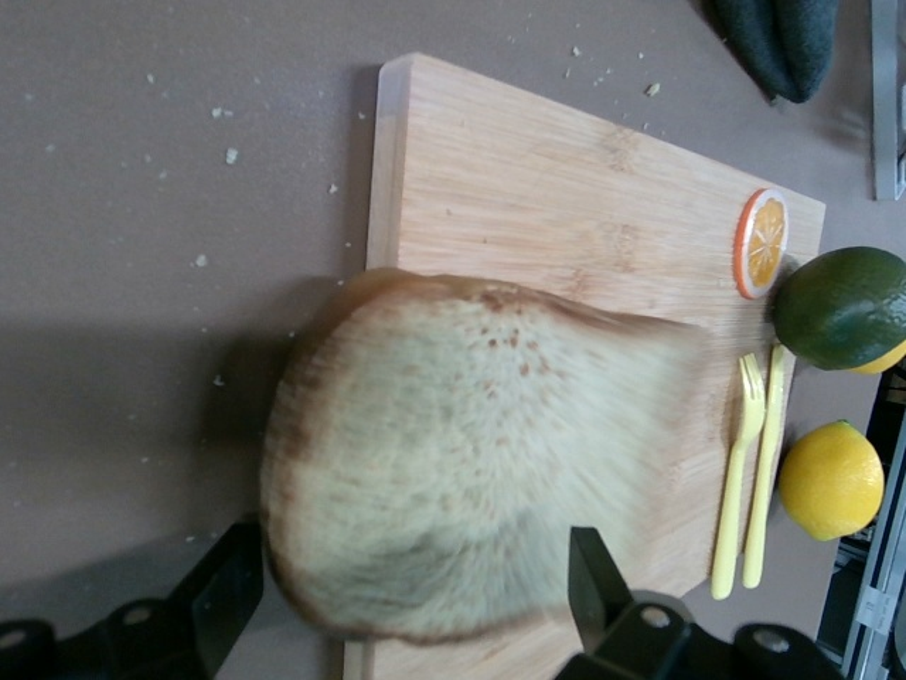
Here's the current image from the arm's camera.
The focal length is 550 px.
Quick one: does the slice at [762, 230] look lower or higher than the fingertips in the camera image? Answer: The slice at [762, 230] is higher in the camera image.
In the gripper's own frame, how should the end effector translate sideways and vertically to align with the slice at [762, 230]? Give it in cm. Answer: The gripper should go 17.4 cm right and 10.4 cm up.
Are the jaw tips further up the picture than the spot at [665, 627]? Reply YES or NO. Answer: YES.
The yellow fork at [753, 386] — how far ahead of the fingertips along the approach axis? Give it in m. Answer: 0.142 m along the approach axis.
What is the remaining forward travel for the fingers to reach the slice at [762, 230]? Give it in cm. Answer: Still 13.5 cm.
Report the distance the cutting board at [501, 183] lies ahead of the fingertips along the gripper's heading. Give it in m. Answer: It's 0.021 m.
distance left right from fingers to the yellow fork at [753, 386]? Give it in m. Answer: Looks like 0.178 m right.
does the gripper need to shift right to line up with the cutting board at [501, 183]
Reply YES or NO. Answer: YES.
